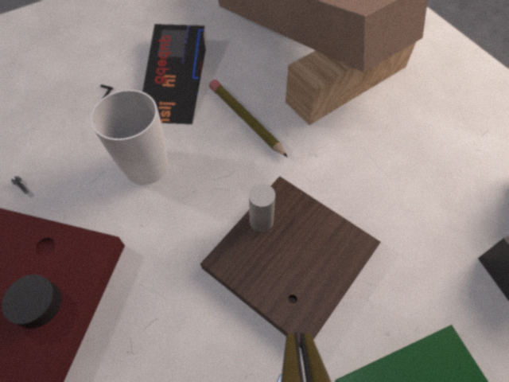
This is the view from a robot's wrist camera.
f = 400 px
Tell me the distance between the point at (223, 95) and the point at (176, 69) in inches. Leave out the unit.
2
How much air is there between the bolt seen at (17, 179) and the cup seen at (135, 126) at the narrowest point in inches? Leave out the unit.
3
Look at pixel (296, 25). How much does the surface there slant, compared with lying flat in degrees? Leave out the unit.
90
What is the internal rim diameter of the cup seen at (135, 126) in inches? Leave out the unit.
2
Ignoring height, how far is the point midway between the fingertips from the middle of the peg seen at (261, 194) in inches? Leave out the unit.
4
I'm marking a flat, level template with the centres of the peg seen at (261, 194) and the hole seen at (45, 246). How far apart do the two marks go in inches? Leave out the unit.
6
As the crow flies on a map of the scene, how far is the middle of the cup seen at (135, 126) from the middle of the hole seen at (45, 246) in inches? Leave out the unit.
4
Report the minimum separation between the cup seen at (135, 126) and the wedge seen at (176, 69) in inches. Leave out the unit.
1
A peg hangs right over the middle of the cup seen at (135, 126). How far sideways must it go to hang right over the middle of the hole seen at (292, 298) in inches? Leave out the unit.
7
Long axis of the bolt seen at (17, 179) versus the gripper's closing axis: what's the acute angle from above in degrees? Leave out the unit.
44
